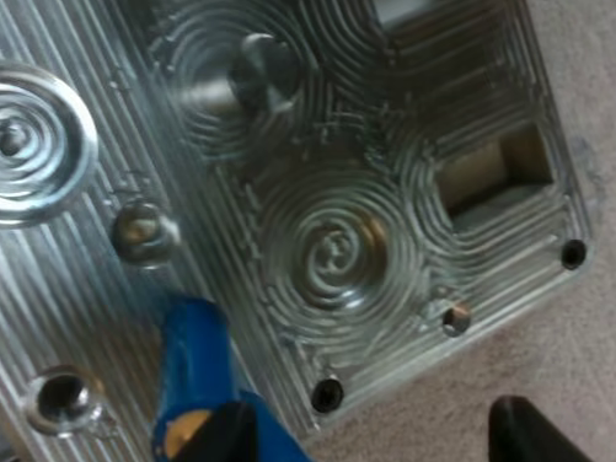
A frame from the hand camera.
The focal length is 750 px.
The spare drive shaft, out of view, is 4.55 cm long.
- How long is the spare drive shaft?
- 4.55 cm
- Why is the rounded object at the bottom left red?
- It isn't red; the rounded object at the bottom left is blue.
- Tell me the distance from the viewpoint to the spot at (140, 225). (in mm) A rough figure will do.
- 197 millimeters
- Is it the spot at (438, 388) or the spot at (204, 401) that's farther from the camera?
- The spot at (438, 388)
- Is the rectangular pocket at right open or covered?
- The rectangular pocket is open.
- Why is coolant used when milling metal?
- It carries away heat and helps flush chips from the cutting tool.
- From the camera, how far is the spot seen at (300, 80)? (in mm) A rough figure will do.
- 206 millimeters
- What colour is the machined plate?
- Silvery grey
